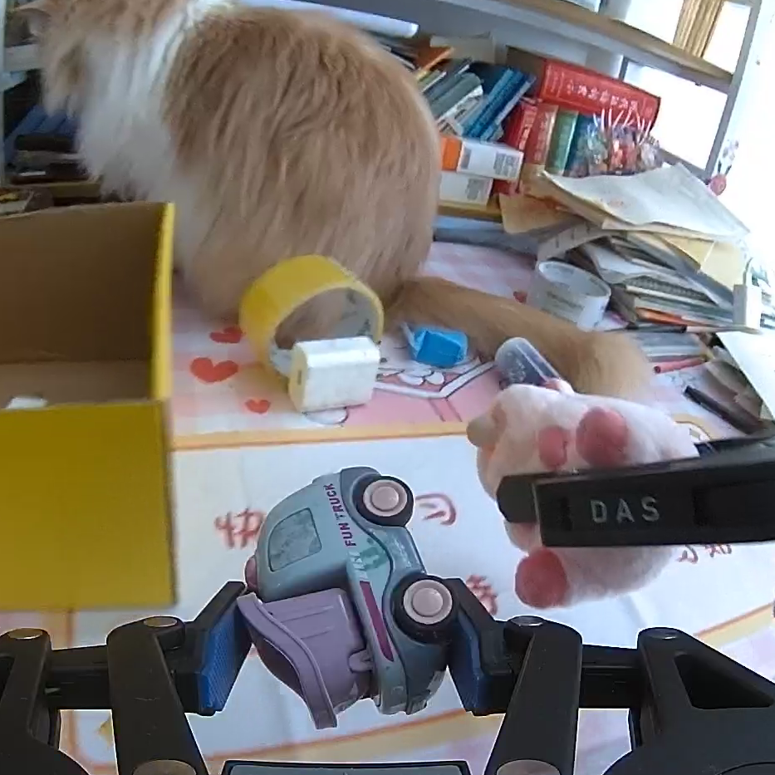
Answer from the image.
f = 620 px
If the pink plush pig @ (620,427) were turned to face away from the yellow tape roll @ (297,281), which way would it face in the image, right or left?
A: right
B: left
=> A
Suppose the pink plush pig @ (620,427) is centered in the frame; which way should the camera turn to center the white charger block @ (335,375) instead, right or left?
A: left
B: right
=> A
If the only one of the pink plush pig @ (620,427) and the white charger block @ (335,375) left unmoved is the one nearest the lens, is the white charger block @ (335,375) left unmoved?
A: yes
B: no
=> B
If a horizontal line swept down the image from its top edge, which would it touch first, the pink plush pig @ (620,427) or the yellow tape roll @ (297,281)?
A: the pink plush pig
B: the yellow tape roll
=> B
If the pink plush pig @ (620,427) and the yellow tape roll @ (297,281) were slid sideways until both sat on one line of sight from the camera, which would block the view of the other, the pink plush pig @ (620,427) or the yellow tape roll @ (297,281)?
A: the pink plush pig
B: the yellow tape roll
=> A
